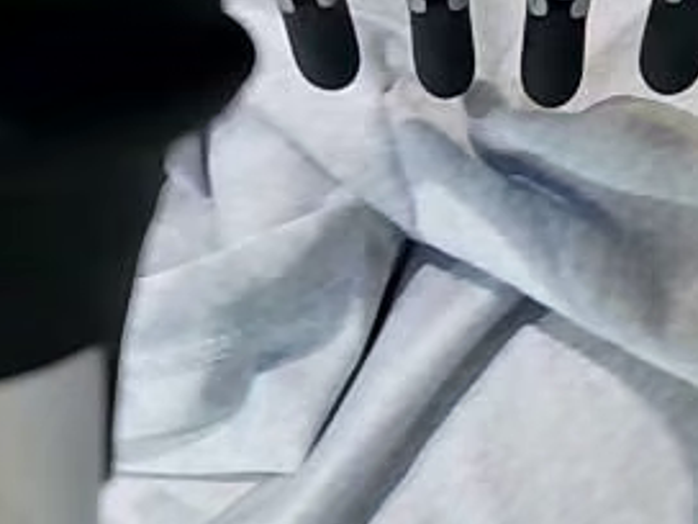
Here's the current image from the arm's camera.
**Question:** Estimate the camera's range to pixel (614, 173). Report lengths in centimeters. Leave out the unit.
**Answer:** 15.0

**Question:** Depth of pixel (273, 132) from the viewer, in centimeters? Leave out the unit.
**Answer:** 19.4

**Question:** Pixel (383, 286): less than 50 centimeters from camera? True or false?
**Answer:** True

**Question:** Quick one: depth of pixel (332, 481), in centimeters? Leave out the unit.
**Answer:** 19.0

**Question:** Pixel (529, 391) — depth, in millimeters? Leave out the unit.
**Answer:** 177

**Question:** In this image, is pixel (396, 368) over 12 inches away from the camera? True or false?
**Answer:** False

